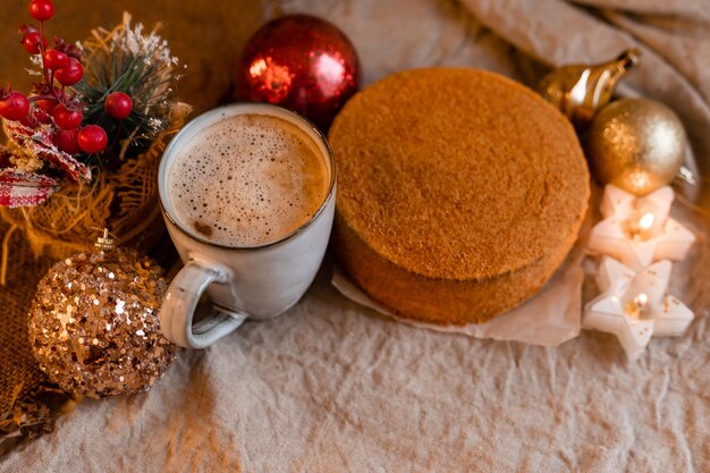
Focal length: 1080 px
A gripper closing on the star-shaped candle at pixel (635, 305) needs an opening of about 5.0 centimeters.
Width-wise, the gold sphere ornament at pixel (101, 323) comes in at 8.0 centimeters.
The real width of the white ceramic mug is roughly 7.5 centimeters.
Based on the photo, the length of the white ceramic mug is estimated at 11.7 centimeters.
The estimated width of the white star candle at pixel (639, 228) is 5.5 centimeters.
